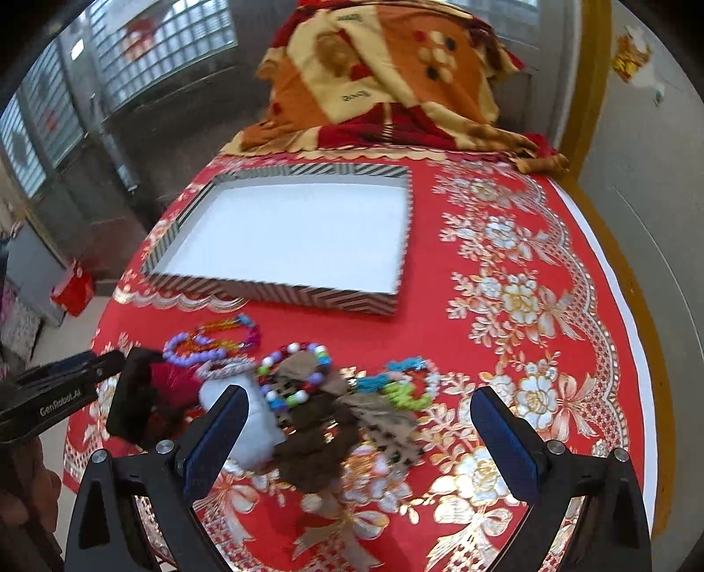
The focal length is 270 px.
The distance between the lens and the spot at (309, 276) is 28.5cm.
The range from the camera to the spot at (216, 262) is 31.2cm.
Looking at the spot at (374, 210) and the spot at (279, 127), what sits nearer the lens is the spot at (374, 210).
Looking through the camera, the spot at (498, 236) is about 30.7cm away.
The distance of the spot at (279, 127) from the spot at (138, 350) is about 52.7cm.
